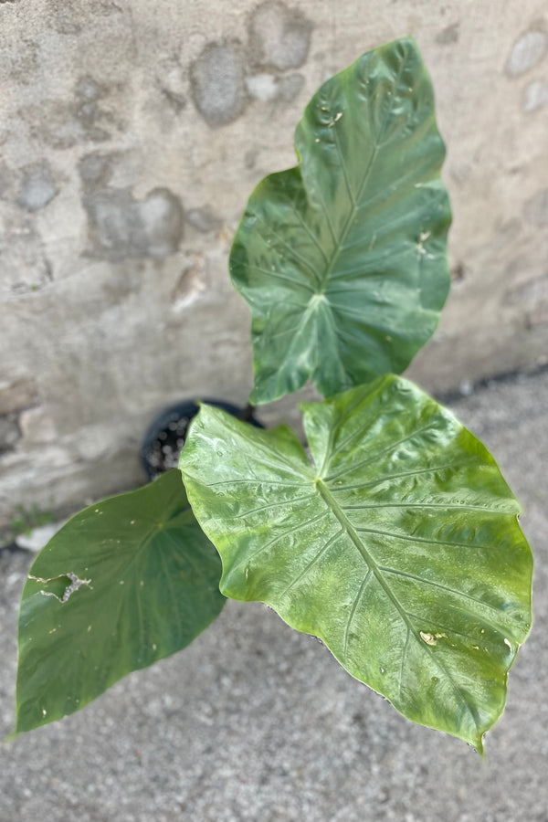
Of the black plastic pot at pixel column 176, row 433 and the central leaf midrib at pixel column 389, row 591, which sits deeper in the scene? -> the black plastic pot
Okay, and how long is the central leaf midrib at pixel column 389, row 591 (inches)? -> ~11.6 in
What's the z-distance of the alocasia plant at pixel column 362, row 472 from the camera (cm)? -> ~100.9 cm
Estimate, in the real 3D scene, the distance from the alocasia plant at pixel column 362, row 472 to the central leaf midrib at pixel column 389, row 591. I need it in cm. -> ~13.5 cm
